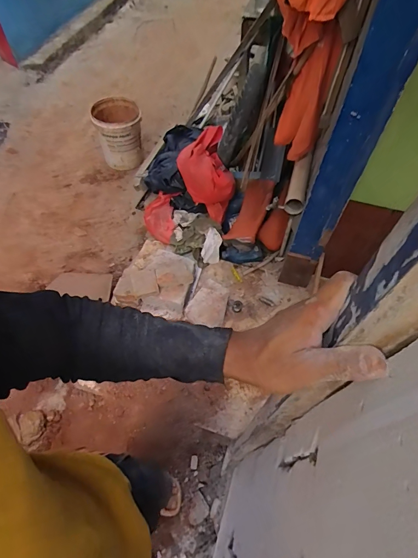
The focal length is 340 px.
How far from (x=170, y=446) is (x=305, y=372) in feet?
3.895

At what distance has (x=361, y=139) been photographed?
1021 mm

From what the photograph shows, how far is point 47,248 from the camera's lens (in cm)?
192.0

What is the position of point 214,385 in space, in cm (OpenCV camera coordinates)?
(2.1, 42.8, 136.0)

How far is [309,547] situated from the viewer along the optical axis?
0.298 meters

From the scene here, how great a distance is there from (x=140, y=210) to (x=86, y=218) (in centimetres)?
32.8

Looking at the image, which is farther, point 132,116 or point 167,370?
point 132,116

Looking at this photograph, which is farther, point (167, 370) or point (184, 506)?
point (184, 506)

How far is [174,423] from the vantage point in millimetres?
1314

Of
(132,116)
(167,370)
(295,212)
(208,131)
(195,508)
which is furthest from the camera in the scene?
(132,116)

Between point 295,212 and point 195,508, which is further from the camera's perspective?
point 295,212

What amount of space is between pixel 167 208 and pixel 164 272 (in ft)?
1.454

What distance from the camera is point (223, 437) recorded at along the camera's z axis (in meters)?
1.309

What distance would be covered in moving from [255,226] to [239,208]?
0.193 m

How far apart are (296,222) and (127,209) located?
1.071 meters

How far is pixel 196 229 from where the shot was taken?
5.495 feet

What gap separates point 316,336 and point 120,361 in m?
0.199

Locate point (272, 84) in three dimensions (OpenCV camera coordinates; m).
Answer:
(0.348, -1.067, 1.835)

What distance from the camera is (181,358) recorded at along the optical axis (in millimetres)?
331

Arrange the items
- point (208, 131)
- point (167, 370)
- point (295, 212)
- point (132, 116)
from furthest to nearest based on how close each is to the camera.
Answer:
point (132, 116), point (208, 131), point (295, 212), point (167, 370)

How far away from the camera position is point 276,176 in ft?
5.325

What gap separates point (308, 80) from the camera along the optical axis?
1383 millimetres

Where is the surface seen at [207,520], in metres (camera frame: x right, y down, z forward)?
(-0.006, 0.850, 1.193)
